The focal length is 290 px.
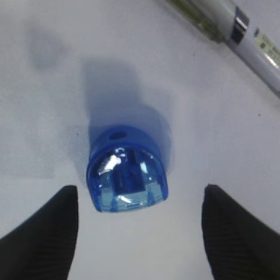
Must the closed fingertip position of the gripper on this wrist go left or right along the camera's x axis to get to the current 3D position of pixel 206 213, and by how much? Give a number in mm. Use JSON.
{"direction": "right", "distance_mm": 26}

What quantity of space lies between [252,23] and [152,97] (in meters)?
0.05

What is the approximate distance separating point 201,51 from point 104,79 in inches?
1.71

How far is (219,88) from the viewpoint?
0.13 m

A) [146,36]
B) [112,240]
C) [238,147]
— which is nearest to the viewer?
[146,36]

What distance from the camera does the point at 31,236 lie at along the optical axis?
8.0 cm

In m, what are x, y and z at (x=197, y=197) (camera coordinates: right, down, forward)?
(0.031, 0.031, 0.157)

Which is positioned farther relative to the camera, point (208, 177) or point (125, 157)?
point (208, 177)

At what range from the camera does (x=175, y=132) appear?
13.9cm

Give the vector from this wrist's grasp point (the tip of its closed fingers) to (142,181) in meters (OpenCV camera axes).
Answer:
(0.001, -0.009, 0.008)

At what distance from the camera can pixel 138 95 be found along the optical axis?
12.9 centimetres

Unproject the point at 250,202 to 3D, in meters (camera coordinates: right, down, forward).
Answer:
(0.061, 0.034, 0.161)

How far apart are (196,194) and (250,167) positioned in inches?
1.24

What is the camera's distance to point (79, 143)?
13.8cm

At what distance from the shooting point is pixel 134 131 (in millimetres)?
131

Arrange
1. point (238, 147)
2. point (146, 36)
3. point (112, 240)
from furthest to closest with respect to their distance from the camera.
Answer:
1. point (112, 240)
2. point (238, 147)
3. point (146, 36)

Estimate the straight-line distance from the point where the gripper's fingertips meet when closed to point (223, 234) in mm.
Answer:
36

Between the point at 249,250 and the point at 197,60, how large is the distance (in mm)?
78

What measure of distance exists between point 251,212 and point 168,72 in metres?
0.10

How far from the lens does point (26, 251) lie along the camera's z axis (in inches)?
2.87

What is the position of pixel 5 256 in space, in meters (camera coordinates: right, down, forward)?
(-0.033, 0.028, 0.071)

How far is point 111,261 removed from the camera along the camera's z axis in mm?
175

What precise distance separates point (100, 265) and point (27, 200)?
6.1 cm

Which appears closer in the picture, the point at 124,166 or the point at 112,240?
the point at 124,166

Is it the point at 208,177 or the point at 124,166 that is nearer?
the point at 124,166

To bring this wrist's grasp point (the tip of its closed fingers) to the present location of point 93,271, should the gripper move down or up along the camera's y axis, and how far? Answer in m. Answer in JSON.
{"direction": "down", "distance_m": 0.052}

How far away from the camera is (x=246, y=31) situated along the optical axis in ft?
0.36
